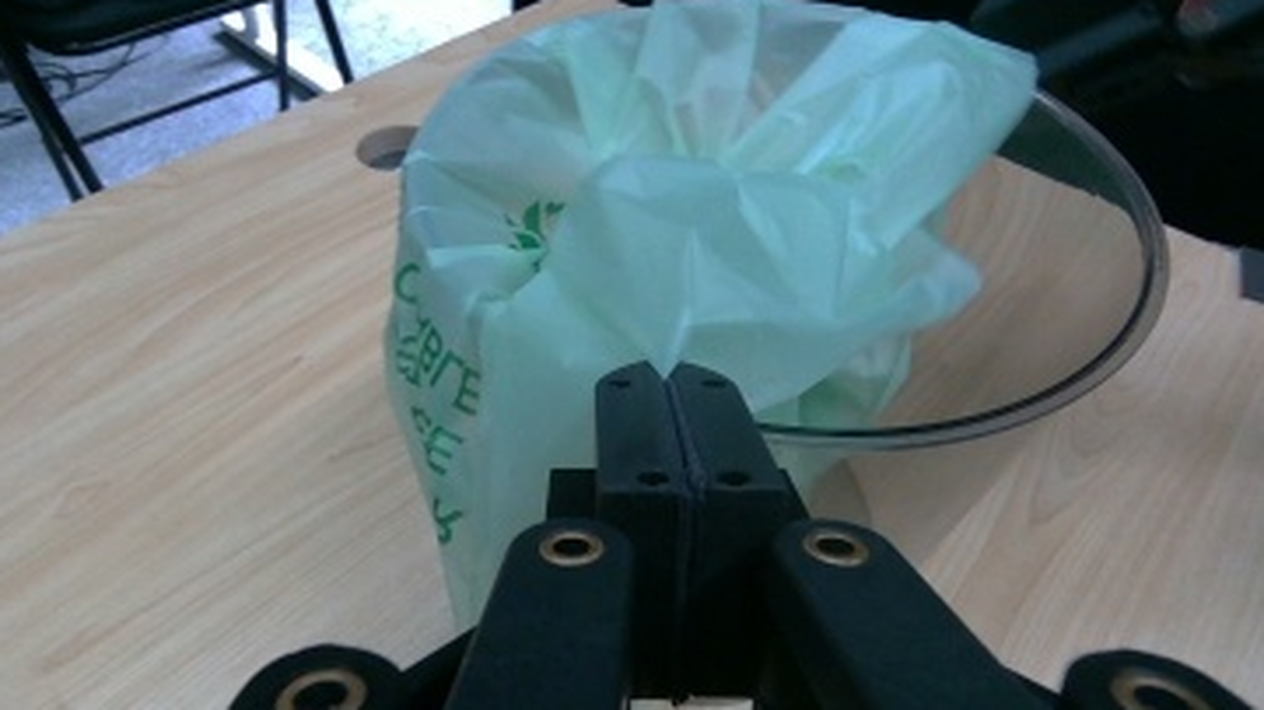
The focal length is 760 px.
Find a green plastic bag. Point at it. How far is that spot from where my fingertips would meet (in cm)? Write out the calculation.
Where the fingertips would meet: pixel (652, 453), depth ≈ 11.4 cm
Green plastic bag: pixel (733, 113), depth ≈ 18.6 cm
Ahead = object depth - fingertip depth = 18.6 - 11.4 = 7.2 cm
Right of the fingertips ≈ 2.6 cm
Down from the fingertips ≈ -7.9 cm
Total distance = √(ahead² + right² + down²) = √(7.2² + 2.6² + (-7.9)²) = 11.0 cm
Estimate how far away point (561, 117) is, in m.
0.18
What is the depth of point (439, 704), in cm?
6.6
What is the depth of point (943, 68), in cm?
17.1
